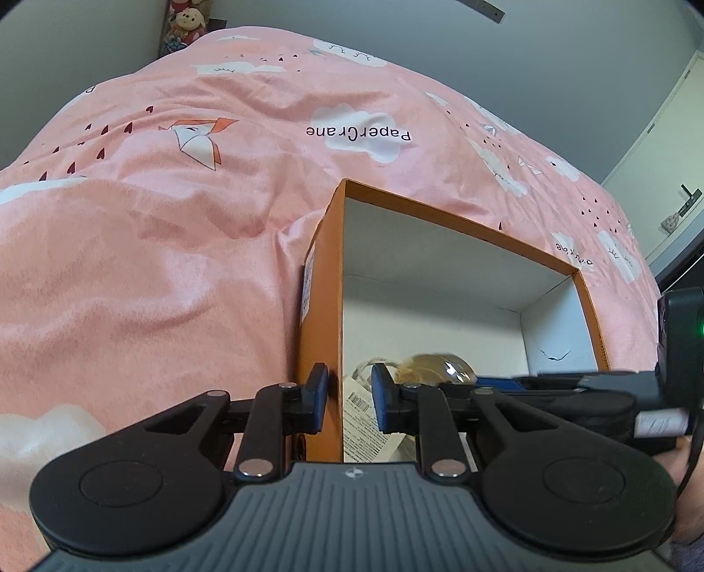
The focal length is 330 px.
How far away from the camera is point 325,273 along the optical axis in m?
0.212

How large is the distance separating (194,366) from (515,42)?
2.213 meters

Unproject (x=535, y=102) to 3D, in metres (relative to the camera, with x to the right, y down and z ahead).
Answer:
(1.193, -1.251, 1.629)

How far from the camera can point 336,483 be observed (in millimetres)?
57

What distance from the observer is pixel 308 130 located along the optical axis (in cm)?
48.9

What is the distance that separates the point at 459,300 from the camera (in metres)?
0.375

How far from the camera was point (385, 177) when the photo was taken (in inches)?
19.51

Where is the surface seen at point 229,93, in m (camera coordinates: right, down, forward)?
(-0.198, -0.322, 0.429)

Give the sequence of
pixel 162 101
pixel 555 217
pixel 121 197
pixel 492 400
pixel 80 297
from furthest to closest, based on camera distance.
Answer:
1. pixel 555 217
2. pixel 162 101
3. pixel 121 197
4. pixel 80 297
5. pixel 492 400

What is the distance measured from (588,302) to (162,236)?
1.401ft

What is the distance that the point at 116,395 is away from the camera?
0.134m

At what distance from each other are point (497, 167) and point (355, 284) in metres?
0.583

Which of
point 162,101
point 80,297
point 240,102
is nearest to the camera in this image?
point 80,297

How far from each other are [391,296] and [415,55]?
6.060 feet

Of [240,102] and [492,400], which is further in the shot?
[240,102]

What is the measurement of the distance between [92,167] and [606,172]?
9.825ft

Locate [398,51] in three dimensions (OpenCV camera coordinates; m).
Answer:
(0.266, -1.399, 1.506)

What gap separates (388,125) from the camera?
1.639 ft

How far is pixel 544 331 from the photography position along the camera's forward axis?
358 millimetres

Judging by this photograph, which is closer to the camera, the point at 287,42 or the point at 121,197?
the point at 121,197

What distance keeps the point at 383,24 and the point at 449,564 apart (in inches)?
81.04

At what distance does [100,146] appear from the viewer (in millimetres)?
265
